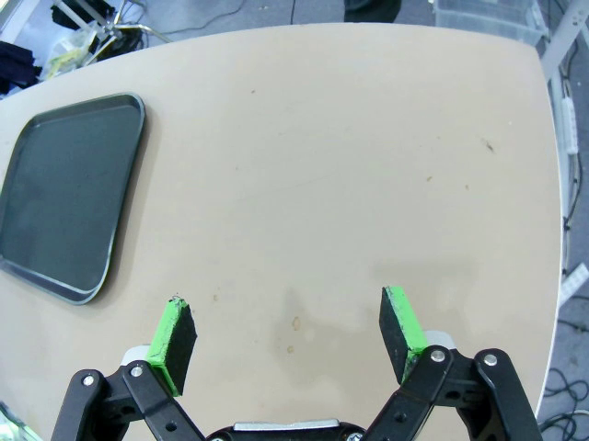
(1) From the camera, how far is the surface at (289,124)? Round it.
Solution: Around 30 centimetres
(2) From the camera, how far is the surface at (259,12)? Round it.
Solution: Around 148 centimetres
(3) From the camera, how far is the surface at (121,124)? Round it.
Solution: Around 36 centimetres
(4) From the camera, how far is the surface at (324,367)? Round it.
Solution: Around 25 centimetres
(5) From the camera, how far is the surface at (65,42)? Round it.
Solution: Around 181 centimetres
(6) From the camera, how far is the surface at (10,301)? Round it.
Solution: Around 37 centimetres
